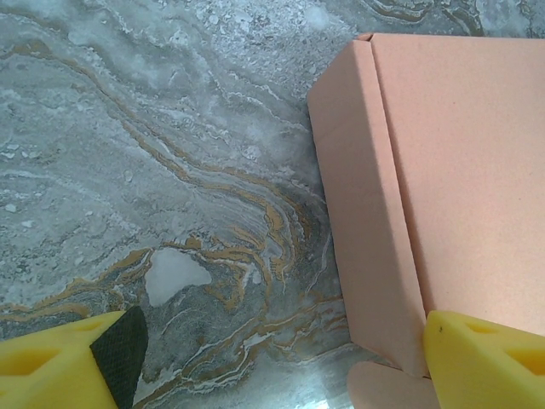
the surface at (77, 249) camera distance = 0.107 m
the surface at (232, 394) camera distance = 0.114 m
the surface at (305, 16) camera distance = 0.150 m
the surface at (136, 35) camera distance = 0.125 m
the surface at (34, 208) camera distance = 0.105 m
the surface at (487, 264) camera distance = 0.100 m
